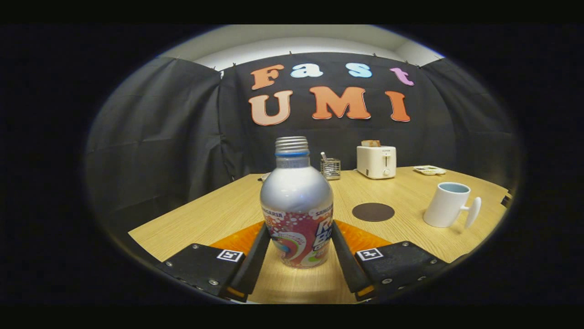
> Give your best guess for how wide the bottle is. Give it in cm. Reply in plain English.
It measures about 5.9 cm.
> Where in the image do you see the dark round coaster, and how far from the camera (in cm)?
(373, 211), 28.1 cm
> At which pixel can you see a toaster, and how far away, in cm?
(376, 161), 50.1 cm
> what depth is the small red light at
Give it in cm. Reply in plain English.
This image doesn't seem to have a small red light in it.
